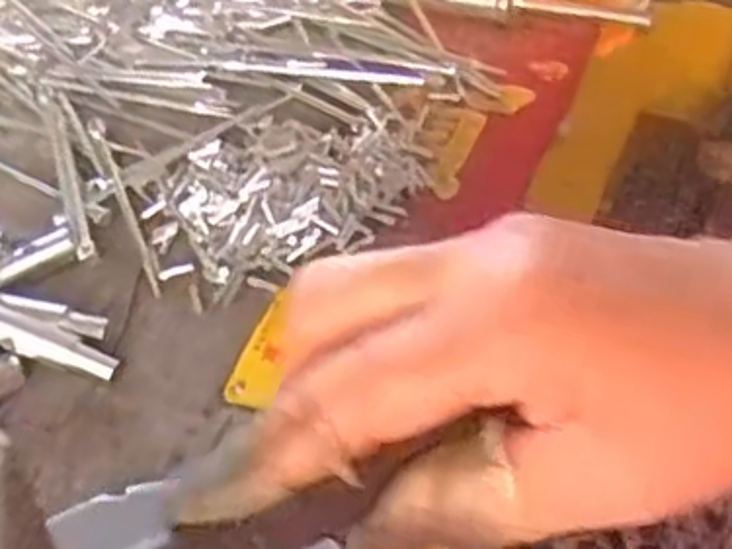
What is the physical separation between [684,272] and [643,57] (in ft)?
0.642

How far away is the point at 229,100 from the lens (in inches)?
17.51

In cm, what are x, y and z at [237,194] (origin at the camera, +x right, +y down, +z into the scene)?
(-4.7, -3.0, 40.0)

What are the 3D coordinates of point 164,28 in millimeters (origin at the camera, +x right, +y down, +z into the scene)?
(-88, -107, 469)

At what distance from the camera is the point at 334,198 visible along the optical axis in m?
0.392

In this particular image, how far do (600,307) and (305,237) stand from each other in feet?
0.522

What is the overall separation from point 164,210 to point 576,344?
21.0 cm

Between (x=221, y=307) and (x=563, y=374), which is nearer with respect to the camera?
(x=563, y=374)

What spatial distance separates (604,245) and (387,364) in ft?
0.205

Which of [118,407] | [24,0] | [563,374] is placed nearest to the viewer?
[563,374]

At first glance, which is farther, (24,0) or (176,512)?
(24,0)

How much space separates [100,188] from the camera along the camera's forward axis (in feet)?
1.379

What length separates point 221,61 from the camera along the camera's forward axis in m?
0.456

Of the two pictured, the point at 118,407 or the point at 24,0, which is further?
the point at 24,0

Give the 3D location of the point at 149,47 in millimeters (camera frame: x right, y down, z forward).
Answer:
(-93, -97, 463)

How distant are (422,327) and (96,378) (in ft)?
0.514

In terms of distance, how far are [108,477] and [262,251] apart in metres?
0.091

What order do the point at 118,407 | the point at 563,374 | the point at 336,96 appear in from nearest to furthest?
the point at 563,374 < the point at 118,407 < the point at 336,96

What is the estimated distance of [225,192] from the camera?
40.3 centimetres

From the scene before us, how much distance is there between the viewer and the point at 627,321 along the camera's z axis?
247 millimetres

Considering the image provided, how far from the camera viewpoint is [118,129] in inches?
17.43

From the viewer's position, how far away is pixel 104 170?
42.5cm

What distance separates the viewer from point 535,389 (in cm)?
24.5
